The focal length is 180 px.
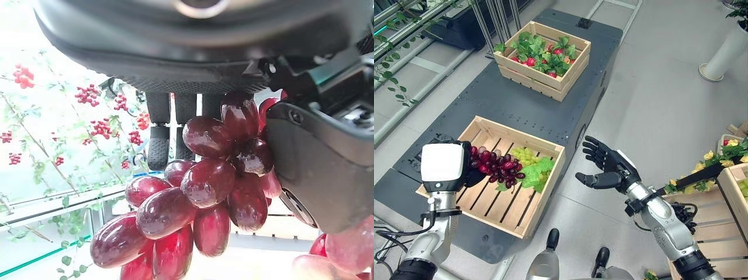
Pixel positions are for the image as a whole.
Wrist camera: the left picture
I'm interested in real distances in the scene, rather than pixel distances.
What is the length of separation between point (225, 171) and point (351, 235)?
0.174 feet

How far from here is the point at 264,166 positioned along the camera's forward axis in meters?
0.084

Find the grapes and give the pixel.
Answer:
(199, 191)

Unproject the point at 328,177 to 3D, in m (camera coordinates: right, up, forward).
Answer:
(0.044, -0.011, 0.061)

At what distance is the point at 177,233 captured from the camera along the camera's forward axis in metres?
0.084

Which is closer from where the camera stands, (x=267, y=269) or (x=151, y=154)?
(x=151, y=154)

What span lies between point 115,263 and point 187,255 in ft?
0.103

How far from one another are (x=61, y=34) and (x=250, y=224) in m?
0.096

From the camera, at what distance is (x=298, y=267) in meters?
0.098

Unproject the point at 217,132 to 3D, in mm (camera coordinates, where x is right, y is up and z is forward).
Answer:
(10, 7, 87)

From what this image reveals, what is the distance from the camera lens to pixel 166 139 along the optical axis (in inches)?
5.42

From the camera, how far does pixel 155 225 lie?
7.5 centimetres

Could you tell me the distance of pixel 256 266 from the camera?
47.0 cm

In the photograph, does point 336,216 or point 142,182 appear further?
point 142,182

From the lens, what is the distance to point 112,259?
0.076 m

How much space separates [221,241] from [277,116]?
62mm

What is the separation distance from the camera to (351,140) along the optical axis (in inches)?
1.97

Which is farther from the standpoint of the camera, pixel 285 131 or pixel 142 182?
pixel 142 182
